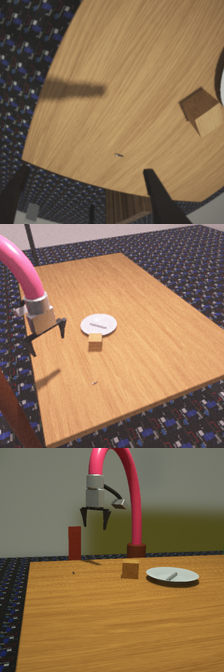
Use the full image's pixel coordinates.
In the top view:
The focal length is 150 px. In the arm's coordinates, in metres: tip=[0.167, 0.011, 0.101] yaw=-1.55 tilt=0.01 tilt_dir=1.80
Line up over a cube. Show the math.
Cube: pixel (203, 112)
Where the gripper would land: (91, 97)
Error right in the image ≈ 0.159 m
Error up in the image ≈ 0.006 m (as if seen from straight overhead; perspective puts the point's pixel below the landing spot)
Image right, in the arm's axes = (cos(yaw), sin(yaw)) = (cos(-1.55), sin(-1.55)) = (0.021, -1.000)
Image up, in the arm's axes = (-sin(yaw), cos(yaw)) = (1.000, 0.021)
Move = error right × image right + error up × image up = 0.159 × (0.021, -1.000) + 0.006 × (1.000, 0.021) = (0.009, -0.159) m
Target = tip + move = (0.167, 0.011) + (0.009, -0.159) = (0.176, -0.148) m
Length of the move = √(0.009² + (-0.159)²) = 0.159 m
Lined up before moving (within 0.02 m)? 0.159 ≥ 0.02, so no
